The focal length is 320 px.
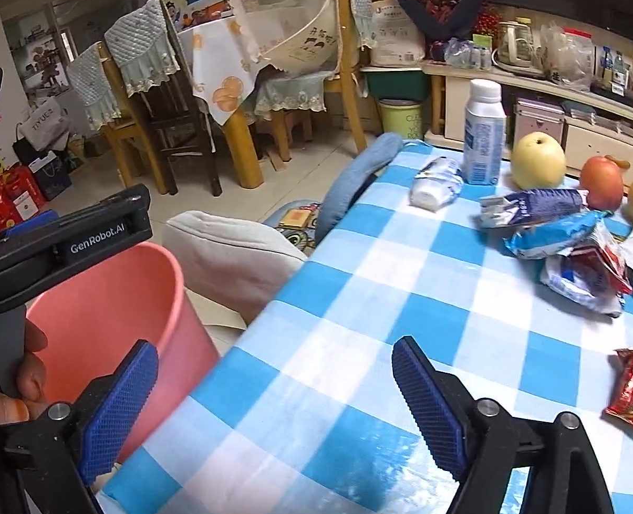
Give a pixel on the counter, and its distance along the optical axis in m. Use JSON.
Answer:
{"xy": [329, 328], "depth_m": 0.253}

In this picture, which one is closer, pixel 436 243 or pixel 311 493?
pixel 311 493

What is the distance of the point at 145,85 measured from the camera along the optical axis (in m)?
1.048

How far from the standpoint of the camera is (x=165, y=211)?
4.693ft

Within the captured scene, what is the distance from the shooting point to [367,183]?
0.429 meters

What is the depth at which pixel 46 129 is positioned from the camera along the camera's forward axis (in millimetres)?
1969

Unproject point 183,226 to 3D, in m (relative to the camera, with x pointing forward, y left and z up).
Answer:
(0.395, 0.173, 0.041)

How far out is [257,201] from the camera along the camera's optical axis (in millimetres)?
1342

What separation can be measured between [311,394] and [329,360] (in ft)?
0.097

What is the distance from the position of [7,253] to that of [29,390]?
0.253ft

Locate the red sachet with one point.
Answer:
[632,389]

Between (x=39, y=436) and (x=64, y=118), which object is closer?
(x=39, y=436)

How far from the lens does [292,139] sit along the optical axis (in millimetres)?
1779

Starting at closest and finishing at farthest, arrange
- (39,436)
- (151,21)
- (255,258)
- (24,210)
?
1. (39,436)
2. (255,258)
3. (151,21)
4. (24,210)

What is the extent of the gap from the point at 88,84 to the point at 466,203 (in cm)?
170.1

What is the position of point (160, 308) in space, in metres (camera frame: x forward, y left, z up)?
(0.340, 0.179, -0.060)

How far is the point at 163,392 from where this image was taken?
0.199m

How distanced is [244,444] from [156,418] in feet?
0.239

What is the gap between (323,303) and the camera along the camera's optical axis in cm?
27.4
